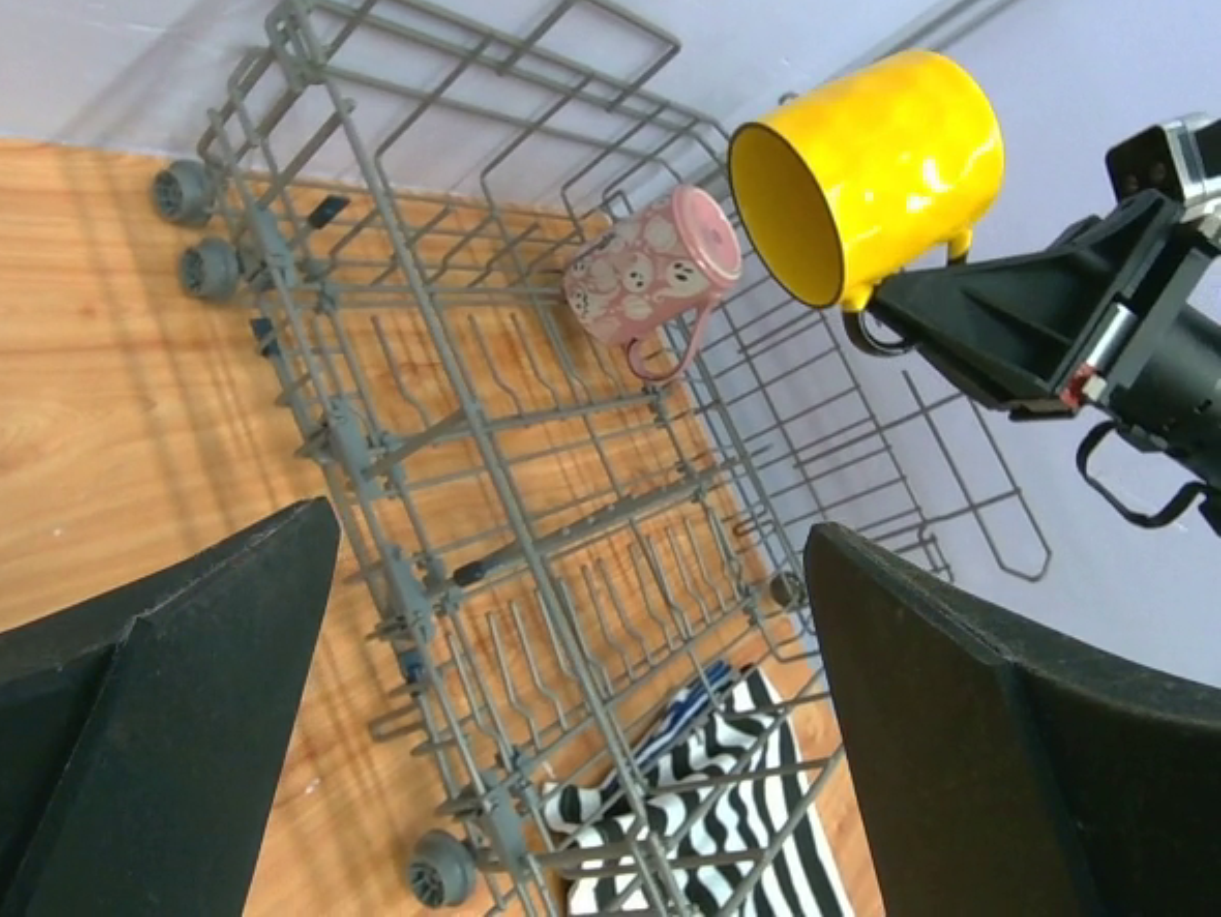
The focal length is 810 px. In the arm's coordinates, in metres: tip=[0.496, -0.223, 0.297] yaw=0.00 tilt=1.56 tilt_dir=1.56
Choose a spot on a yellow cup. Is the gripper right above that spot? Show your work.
Yellow cup: at (874, 170)
Going straight down, the gripper lands at: (60, 796)
Gap right in the picture ≈ 0.119 m
Gap up in the picture ≈ 0.202 m
Picture right, in the arm's axes = (cos(yaw), sin(yaw)) = (cos(0.00), sin(0.00)) = (1.000, 0.000)
Picture up, in the arm's axes = (-sin(yaw), cos(yaw)) = (0.000, 1.000)
Move = gap right × picture right + gap up × picture up = 0.119 × (1.000, 0.000) + 0.202 × (0.000, 1.000) = (0.119, 0.202) m
Goal = tip + move = (0.496, -0.223) + (0.119, 0.202) = (0.615, -0.021) m
Length of the move = √(0.119² + 0.202²) = 0.234 m
Lined up (within 0.02 m)? 0.234 ≥ 0.02, so no
